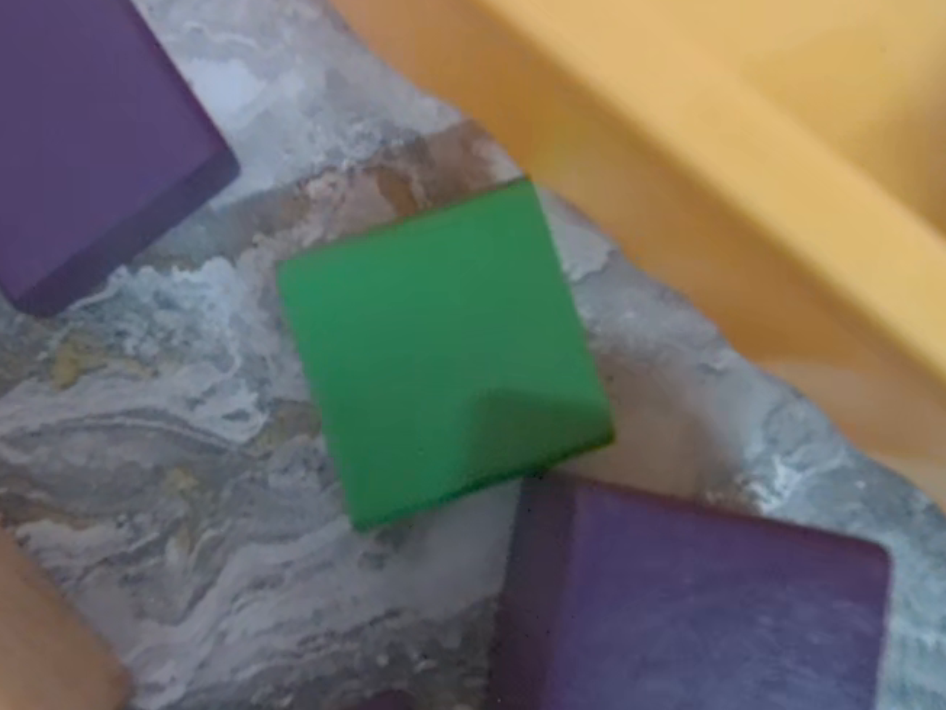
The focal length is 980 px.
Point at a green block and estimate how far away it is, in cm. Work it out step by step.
Pixel: (440, 344)
Edge pixels: (400, 222), (487, 484)
Size in the image = sqrt((487 - 400)^2 + (484 - 222)^2) = 276 px
Real size ≈ 2.8 cm
Distance = focal length * real size / size in the image = 980 * 2.8 / 276 = 9.9 cm
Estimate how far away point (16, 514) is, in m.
0.12
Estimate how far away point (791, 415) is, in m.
0.12
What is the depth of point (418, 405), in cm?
10.6
